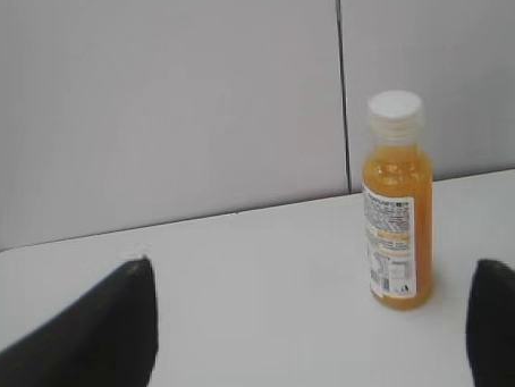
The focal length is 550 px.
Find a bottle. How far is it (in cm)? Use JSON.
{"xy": [396, 170], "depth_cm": 40.2}
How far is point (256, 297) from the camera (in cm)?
49.7
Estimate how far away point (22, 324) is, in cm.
48.6
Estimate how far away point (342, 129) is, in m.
0.57
